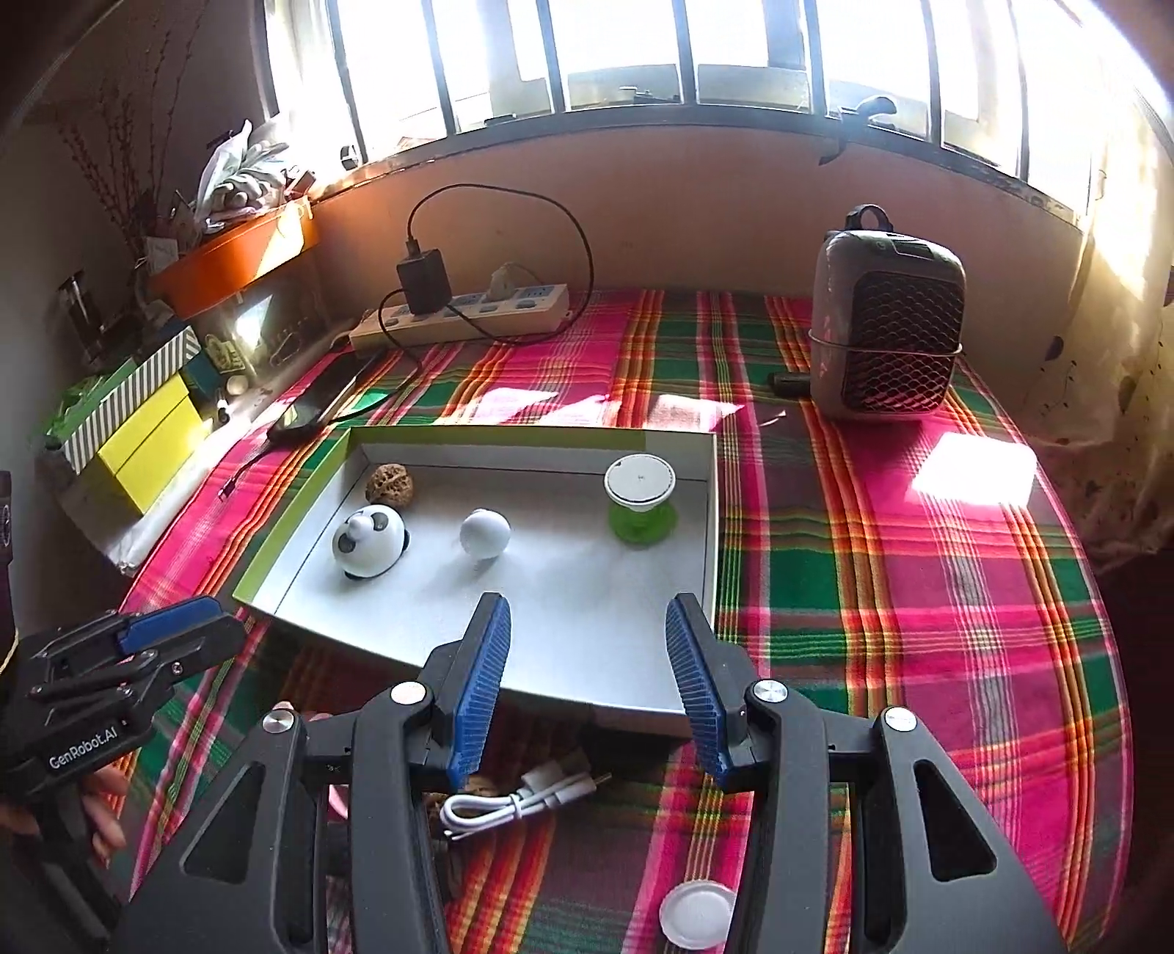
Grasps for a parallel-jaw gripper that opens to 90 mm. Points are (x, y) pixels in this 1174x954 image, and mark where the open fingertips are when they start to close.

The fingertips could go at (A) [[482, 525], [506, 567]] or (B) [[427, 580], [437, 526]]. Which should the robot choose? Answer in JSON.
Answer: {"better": "A", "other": "misses"}

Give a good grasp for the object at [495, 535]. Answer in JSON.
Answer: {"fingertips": [[486, 590], [505, 509]]}

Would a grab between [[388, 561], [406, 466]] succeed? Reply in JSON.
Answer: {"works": false, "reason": "blocked"}

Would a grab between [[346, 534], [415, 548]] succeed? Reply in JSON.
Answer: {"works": true}

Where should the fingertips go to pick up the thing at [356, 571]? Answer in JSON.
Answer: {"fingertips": [[357, 495], [445, 525]]}

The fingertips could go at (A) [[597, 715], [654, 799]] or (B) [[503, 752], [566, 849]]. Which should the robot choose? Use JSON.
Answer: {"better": "B", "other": "slips"}

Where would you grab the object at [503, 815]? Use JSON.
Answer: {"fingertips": [[509, 757], [560, 841]]}

